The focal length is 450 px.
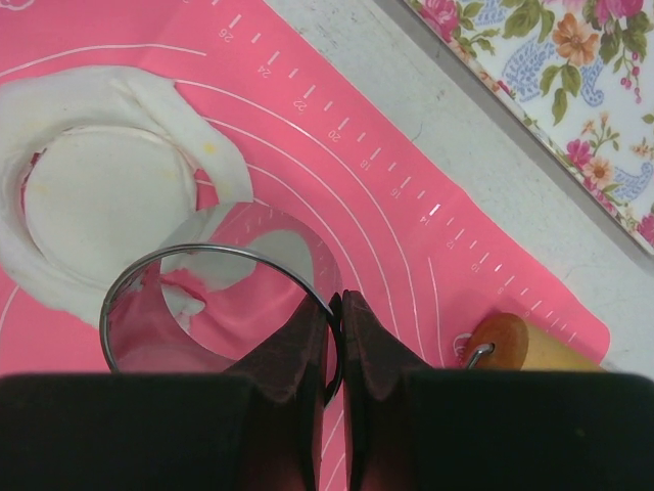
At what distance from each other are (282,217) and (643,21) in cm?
19.8

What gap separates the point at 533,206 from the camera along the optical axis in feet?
0.712

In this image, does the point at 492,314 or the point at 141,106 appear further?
the point at 492,314

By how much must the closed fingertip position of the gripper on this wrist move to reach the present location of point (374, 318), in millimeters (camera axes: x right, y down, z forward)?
(10, 1, -36)

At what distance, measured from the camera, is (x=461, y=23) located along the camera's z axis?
189mm

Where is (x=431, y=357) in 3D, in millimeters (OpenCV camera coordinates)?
(53, 56, 222)

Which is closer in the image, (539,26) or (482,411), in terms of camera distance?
(482,411)

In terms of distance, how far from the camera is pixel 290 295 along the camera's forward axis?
17.0 centimetres

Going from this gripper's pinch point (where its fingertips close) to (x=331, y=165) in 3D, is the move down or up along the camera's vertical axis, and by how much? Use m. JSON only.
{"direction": "up", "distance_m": 0.053}

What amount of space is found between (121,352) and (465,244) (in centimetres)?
15.4

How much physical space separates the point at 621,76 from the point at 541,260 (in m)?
0.097

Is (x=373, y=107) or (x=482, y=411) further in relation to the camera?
(x=373, y=107)

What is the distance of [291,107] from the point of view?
0.606 ft

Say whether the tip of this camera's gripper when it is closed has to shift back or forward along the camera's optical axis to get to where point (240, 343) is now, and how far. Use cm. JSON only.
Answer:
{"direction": "forward", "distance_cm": 4.1}

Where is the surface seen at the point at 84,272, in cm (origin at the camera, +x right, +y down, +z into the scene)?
(-9.3, 1.0, 17.3)

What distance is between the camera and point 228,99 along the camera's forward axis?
7.04 inches

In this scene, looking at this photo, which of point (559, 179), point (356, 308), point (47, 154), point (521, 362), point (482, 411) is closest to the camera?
point (482, 411)

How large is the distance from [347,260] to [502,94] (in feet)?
0.321

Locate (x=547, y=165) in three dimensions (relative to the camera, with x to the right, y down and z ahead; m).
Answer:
(0.109, -0.040, 0.214)

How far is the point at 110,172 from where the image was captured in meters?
0.168

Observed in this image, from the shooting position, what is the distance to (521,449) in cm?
3.0

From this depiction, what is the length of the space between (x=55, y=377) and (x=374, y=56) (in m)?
0.182

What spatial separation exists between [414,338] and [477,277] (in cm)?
4.3

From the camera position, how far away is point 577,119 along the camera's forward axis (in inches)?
8.23

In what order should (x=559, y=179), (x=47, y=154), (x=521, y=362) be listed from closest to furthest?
(x=47, y=154) → (x=521, y=362) → (x=559, y=179)

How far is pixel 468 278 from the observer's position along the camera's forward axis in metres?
0.217

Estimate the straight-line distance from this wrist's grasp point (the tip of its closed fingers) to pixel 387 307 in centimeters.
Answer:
6.9
